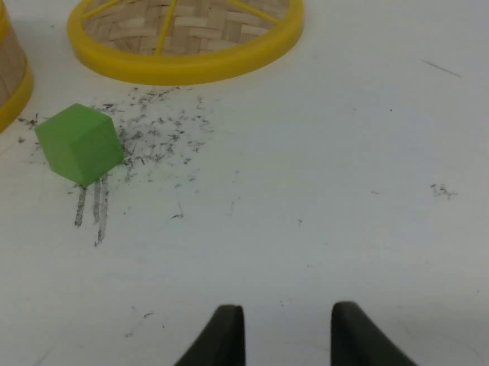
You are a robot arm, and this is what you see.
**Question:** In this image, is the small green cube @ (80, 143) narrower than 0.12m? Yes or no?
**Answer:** Yes.

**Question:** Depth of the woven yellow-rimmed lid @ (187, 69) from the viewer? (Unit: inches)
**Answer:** The camera is 15.9in from the woven yellow-rimmed lid @ (187, 69).

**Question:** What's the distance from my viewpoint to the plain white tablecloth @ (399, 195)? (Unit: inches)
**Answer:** 12.4in.

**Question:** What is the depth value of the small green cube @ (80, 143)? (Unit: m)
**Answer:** Depth: 0.313m.

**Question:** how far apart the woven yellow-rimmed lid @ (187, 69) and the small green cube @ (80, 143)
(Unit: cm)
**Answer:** It's about 12.6cm.

